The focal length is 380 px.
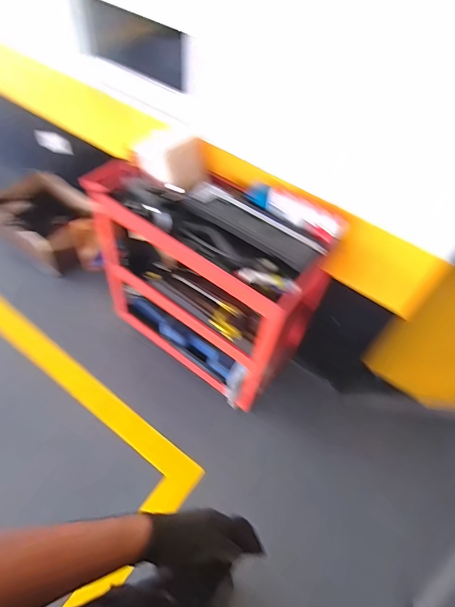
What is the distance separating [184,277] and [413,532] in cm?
120.0

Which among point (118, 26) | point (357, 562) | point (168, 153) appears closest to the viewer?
point (168, 153)

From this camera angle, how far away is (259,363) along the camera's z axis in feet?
3.86

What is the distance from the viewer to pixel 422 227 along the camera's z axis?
1440 mm

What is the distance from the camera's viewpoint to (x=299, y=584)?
1461 mm

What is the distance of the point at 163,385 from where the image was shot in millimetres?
1894

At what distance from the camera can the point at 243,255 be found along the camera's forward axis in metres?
1.11

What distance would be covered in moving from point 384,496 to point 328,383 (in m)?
0.45

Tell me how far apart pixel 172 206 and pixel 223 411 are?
1.04 m

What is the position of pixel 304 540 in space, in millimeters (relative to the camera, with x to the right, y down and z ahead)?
(314, 960, 1520)

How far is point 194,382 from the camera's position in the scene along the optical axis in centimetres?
184.2

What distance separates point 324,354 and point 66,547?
4.219ft

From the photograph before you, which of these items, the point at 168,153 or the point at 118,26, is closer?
the point at 168,153

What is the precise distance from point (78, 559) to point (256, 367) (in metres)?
0.83

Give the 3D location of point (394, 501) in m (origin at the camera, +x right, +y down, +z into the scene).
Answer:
(0.604, 0.718, 1.360)

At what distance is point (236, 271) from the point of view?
3.434 feet

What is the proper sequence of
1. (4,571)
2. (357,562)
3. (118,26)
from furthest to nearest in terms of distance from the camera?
(118,26) → (357,562) → (4,571)

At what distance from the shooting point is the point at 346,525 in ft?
4.76

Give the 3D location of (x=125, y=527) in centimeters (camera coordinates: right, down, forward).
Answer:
(-11.9, 26.2, 43.9)

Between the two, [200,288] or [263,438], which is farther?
[263,438]

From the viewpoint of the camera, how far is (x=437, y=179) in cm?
141.7

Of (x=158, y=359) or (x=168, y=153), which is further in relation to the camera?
(x=158, y=359)

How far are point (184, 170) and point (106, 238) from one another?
481mm
